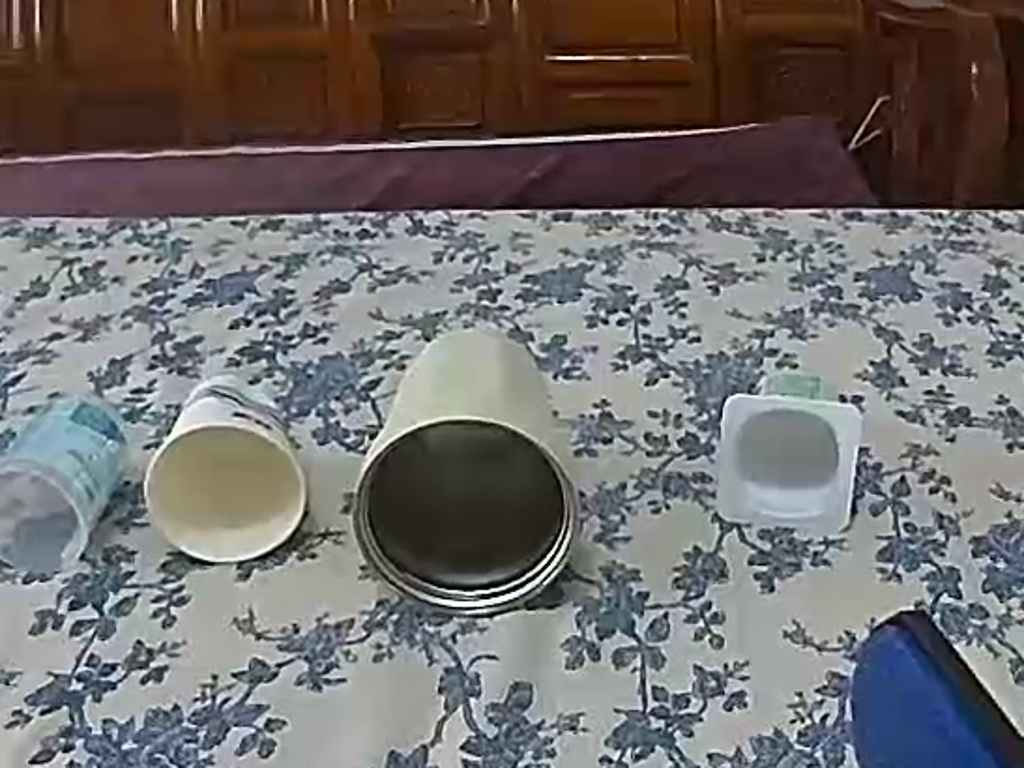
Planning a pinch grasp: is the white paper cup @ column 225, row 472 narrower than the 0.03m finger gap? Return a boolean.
False

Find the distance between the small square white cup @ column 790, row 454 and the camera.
Around 49.7cm

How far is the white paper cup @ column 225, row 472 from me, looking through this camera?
Around 51.6cm

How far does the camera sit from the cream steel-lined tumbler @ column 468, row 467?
Around 48.9cm

